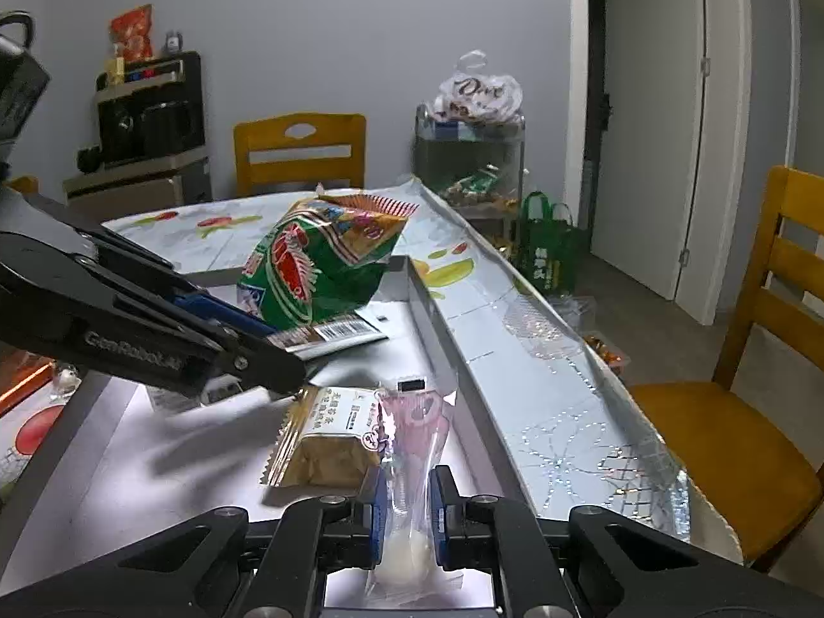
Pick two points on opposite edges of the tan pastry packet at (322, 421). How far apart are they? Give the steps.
Actual span ≈ 4.1 cm
Edges: (319, 484), (324, 388)
Span in pixels = √((324 - 319)² + (484 - 388)²) = 96 px
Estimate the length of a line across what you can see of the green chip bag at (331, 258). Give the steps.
Actual span ≈ 7.3 cm
Edges: (271, 229), (379, 282)
Span in pixels = √((379 - 271)² + (282 - 229)²) = 120 px
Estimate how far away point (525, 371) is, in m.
0.249
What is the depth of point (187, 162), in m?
1.239
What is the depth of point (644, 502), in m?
0.154
